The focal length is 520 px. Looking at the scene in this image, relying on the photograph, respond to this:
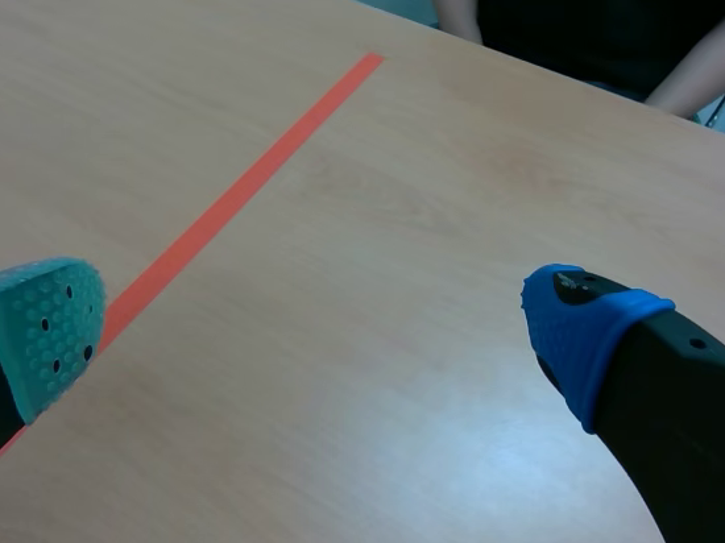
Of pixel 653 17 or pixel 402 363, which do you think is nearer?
pixel 402 363

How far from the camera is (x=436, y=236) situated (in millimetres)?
408

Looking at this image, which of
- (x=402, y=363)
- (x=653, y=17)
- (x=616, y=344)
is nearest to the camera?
(x=616, y=344)

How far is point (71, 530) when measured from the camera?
258 millimetres

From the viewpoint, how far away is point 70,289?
3.82 inches

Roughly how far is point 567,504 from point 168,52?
0.521m

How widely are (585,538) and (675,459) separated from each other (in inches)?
10.13

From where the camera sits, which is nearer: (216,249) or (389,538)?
(389,538)

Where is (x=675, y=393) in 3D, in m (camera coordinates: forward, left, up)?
(0.073, -0.045, -0.017)

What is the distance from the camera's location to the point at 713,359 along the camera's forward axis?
69 mm

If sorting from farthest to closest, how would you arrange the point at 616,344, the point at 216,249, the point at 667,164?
the point at 667,164, the point at 216,249, the point at 616,344

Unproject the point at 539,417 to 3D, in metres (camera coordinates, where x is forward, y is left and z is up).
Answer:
(0.327, -0.113, -0.093)

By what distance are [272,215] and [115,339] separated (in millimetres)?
144

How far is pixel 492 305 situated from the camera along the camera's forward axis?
37.4cm

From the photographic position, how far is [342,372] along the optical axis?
32.9 centimetres

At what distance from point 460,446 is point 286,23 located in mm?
487

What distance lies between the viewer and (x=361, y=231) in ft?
1.319

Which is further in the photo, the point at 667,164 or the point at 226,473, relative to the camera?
the point at 667,164

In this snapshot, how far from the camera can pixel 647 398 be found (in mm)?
79

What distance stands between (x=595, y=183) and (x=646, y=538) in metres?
0.299

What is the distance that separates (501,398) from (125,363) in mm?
236

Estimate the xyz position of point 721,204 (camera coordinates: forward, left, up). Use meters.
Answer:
(0.475, -0.335, 0.062)

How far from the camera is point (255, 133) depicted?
0.454 metres
